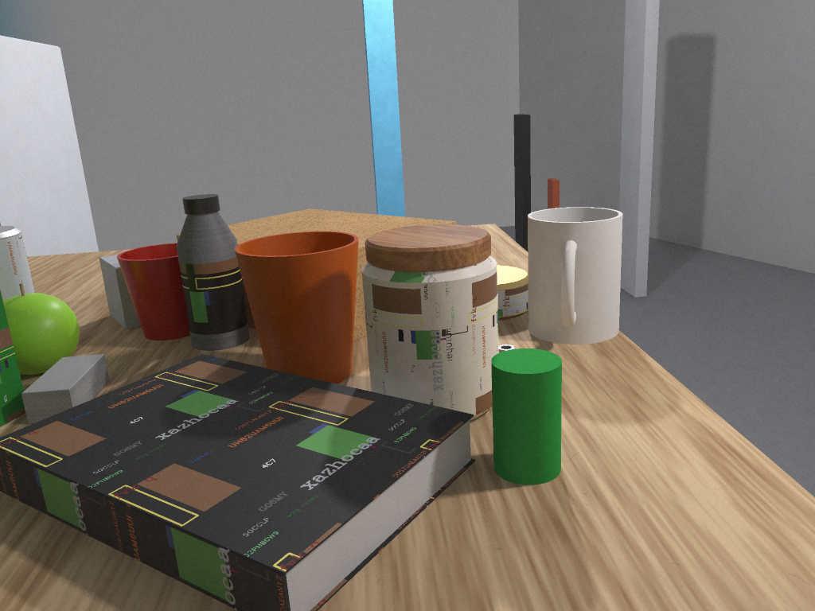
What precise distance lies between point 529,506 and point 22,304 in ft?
1.425

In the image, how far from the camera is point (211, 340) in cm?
60.5

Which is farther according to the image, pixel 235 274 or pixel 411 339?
pixel 235 274

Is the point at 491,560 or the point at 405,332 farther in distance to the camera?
the point at 405,332

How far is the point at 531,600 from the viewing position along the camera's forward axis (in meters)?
0.287

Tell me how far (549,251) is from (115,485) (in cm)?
36.5

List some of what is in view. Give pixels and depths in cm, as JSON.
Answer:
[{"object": "cup", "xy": [156, 290], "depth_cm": 62.2}, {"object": "cylinder", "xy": [527, 415], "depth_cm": 35.9}]

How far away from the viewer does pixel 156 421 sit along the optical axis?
0.405 m

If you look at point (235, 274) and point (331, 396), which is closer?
point (331, 396)

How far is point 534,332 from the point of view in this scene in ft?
1.951

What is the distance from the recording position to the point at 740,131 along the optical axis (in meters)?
3.724

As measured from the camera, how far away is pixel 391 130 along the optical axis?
2.076 m

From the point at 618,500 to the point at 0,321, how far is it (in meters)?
0.419

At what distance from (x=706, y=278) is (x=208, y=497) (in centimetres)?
356.2

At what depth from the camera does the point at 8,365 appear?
48.5cm

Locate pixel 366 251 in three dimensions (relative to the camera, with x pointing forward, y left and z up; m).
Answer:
(0.439, 0.026, 0.035)

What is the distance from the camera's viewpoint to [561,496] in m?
0.359

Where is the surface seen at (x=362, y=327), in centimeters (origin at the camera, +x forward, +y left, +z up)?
(61.5, 4.0, -2.0)
